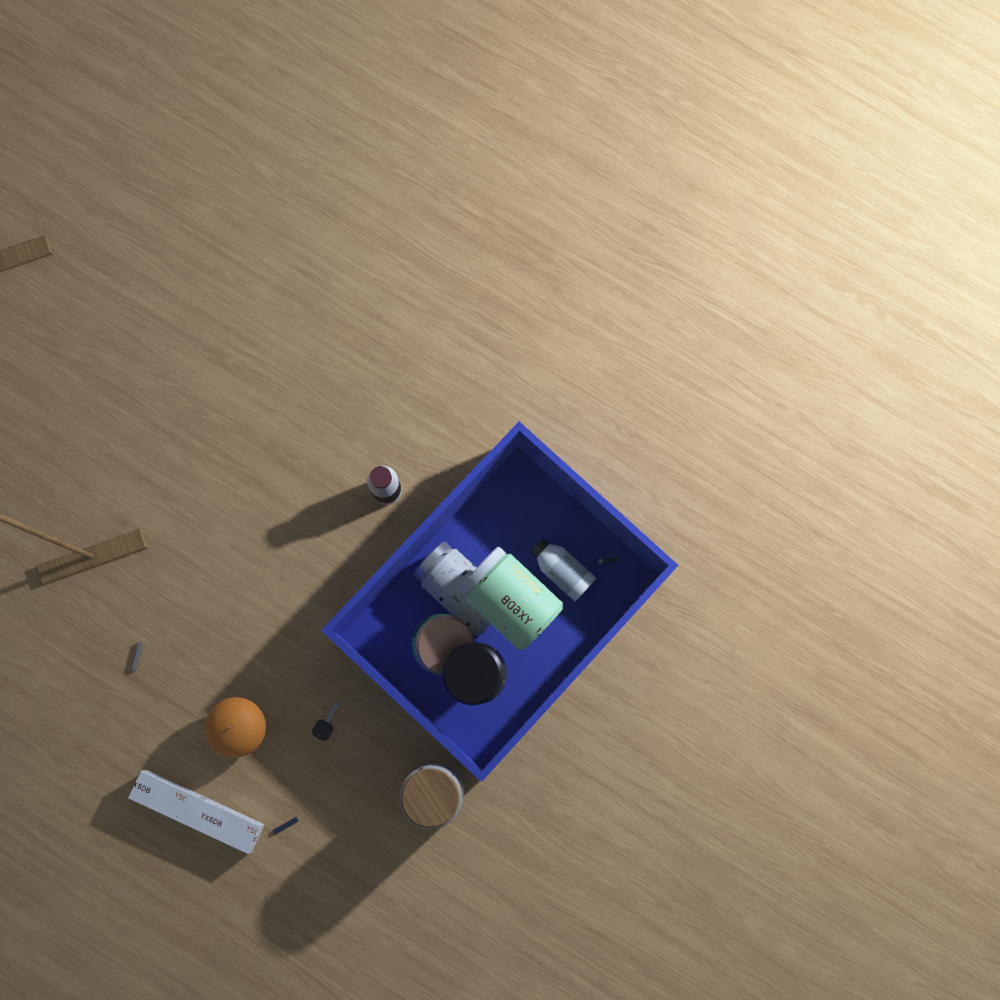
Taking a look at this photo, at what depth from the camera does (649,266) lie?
213.1cm

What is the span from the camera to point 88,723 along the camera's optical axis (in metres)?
2.018

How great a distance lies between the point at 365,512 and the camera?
2.069 m

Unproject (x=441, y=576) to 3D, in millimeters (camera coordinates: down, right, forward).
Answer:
(108, -82, 1979)

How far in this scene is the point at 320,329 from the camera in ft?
6.934

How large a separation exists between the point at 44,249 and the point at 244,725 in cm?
78.7

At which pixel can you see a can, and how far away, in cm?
(474, 673), 191.5 cm

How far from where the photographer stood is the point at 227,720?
1943 millimetres

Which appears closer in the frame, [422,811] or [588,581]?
[422,811]

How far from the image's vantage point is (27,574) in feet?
6.733

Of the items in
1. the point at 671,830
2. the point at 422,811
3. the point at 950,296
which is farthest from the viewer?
the point at 950,296

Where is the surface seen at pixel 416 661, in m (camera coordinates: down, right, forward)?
(0.234, -0.121, 2.031)

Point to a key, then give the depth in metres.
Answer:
(325,725), 2.015 metres

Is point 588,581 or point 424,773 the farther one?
point 588,581

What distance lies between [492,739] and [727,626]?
379mm

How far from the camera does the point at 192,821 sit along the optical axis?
195.9 cm

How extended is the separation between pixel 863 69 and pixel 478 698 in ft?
3.759

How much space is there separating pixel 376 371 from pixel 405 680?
0.462m

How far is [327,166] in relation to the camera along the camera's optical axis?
7.071 ft
